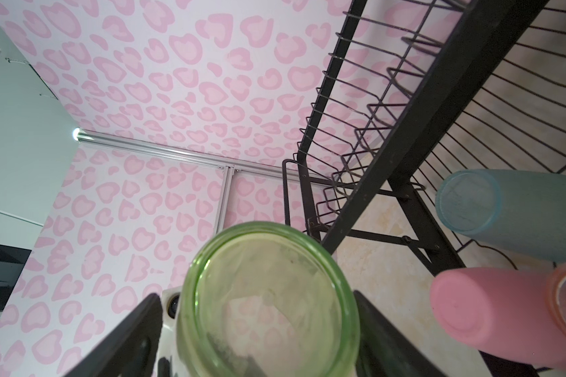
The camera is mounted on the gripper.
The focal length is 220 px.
Which way, closer to the camera or farther from it, must the rack at <509, 130> be carried to arrive at the opaque pink cup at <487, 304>?
closer

Does a move to the right take the gripper away from the opaque pink cup?
nope

Does the opaque pink cup need to move down or up in the image so that it reaches the rack at <509, 130>?
up

